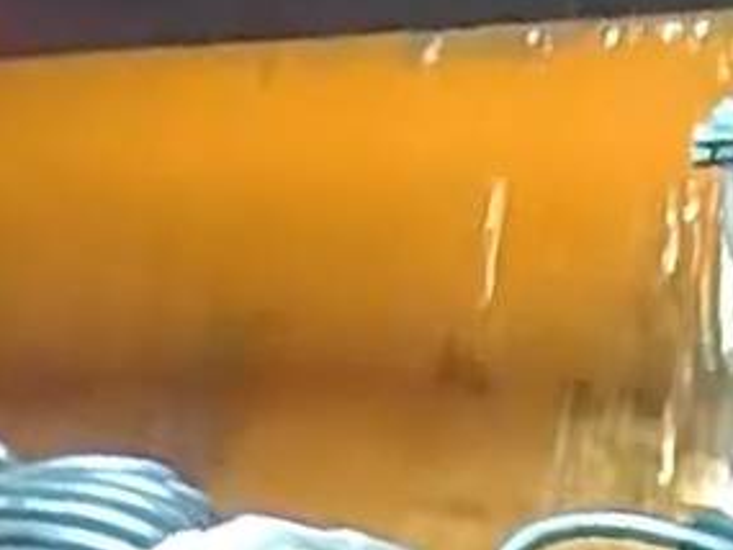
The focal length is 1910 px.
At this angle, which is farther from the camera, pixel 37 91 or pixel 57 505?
pixel 37 91

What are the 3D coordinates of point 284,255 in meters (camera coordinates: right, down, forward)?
(-0.063, -0.015, 1.465)

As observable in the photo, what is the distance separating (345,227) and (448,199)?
8.3 centimetres

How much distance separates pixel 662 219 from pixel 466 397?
193 millimetres

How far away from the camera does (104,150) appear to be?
152.1 centimetres

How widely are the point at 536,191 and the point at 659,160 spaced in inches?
4.61

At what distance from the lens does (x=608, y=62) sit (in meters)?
1.378

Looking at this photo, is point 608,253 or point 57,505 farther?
point 608,253

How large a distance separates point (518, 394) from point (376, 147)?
8.62 inches

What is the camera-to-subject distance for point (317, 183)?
57.51 inches

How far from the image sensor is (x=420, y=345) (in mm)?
1428

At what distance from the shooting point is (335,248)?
145.4 centimetres

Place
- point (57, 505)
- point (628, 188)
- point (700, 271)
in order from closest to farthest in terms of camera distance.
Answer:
point (57, 505), point (700, 271), point (628, 188)

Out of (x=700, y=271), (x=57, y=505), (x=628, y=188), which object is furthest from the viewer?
(x=628, y=188)

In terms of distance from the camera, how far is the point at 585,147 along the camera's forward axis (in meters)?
1.403

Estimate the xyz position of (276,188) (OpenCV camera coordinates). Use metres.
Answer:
(-0.070, -0.067, 1.472)

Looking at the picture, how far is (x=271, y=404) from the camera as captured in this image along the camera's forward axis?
4.942 ft

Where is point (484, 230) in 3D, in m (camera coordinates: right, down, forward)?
(0.087, -0.033, 1.400)

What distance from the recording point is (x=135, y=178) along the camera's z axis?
1.519 meters

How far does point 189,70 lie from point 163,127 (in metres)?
0.056

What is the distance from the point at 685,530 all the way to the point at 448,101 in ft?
2.837

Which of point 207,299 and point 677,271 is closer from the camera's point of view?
point 677,271

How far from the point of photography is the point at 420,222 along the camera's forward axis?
143.5 cm
